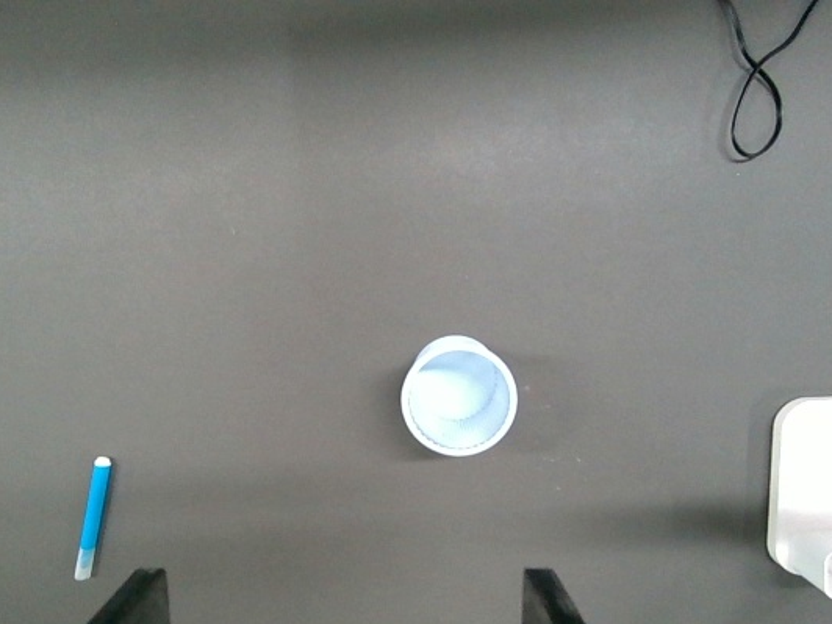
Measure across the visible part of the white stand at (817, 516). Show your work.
True span ≈ 16.5 cm
Edges: (817, 398), (817, 587)
Span in pixels = 587 - 398 = 189 px
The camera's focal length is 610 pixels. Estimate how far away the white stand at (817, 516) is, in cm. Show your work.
Depth = focal length * true span / span in pixels = 610 * 16.5 / 189 = 53.3 cm
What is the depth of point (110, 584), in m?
0.63
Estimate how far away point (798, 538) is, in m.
0.55
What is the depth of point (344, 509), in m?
0.60
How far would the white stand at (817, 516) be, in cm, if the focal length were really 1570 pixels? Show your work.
Depth = focal length * true span / span in pixels = 1570 * 16.5 / 189 = 137.1 cm
